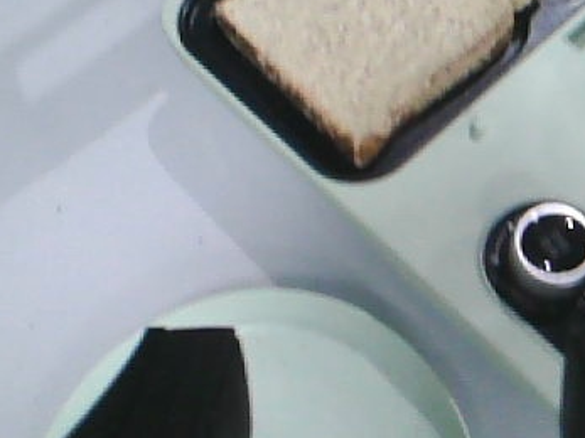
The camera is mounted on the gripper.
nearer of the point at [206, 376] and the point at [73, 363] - the point at [206, 376]
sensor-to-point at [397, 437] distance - 360mm
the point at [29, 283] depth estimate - 419mm
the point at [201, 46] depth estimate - 388mm
